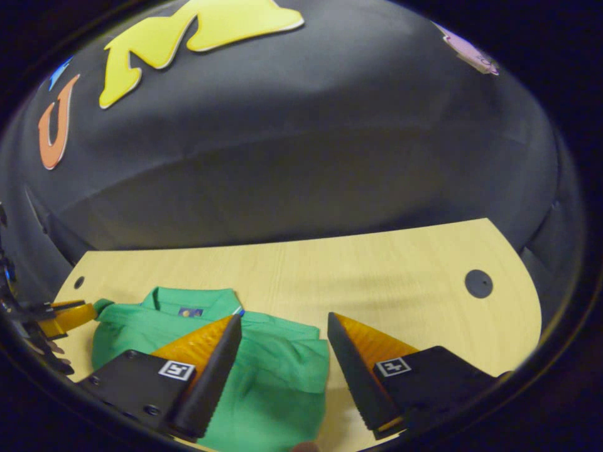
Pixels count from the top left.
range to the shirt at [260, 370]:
152 mm
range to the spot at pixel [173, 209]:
286 mm
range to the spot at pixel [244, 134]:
211 mm
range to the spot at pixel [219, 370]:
67 mm
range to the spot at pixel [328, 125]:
205 mm
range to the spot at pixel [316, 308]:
221 mm
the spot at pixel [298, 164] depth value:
241 mm
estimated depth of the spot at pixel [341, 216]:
300 mm
